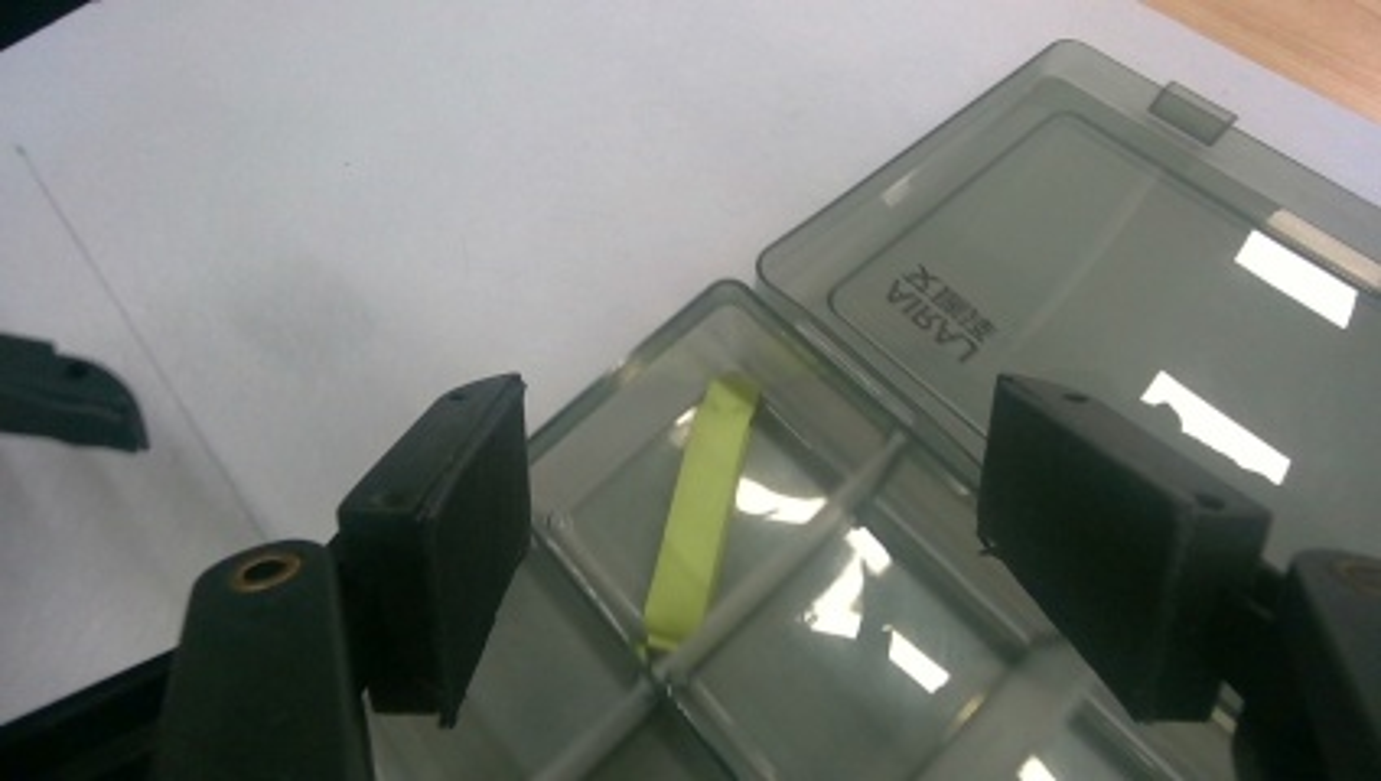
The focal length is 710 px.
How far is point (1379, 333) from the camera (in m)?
0.176
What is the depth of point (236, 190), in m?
0.222
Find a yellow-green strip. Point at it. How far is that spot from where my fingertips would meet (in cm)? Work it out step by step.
Where the fingertips would meet: at (745, 431), depth ~ 11.2 cm
Yellow-green strip: at (701, 502), depth ~ 16.0 cm
Ahead = object depth - fingertip depth = 16.0 - 11.2 = 4.8 cm
Right of the fingertips ~ -0.6 cm
Down from the fingertips ~ 1.9 cm
Straight-line distance = sqrt(ahead**2 + right**2 + down**2) = sqrt(4.8**2 + (-0.6)**2 + 1.9**2) = 5.2 cm
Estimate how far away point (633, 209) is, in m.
0.208
